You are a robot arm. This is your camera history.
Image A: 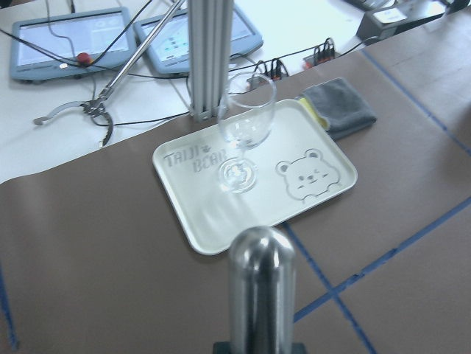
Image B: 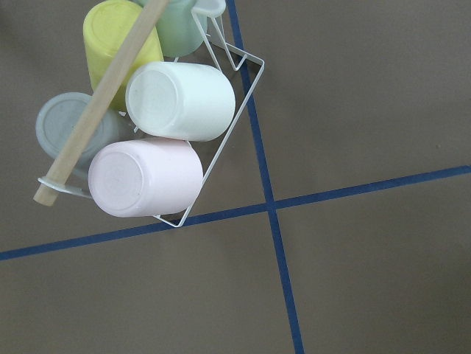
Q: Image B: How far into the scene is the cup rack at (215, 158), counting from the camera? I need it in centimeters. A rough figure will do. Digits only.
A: 41
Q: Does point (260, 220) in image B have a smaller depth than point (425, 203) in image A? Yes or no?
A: Yes.
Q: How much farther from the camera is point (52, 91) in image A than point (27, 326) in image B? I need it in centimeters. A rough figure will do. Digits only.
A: 41
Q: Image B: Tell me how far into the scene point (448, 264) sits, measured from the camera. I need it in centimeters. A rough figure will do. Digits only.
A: 38
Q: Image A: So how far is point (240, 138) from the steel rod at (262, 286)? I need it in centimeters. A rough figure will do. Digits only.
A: 35
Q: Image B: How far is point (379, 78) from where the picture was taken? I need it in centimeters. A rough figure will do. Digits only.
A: 42
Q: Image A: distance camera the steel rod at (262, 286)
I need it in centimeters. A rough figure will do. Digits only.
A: 11
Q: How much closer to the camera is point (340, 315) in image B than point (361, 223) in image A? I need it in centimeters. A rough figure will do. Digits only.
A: 17
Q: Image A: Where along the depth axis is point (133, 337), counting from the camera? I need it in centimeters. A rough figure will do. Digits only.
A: 45
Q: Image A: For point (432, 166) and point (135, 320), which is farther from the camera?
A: point (432, 166)
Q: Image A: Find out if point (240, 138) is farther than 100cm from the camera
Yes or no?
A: No.
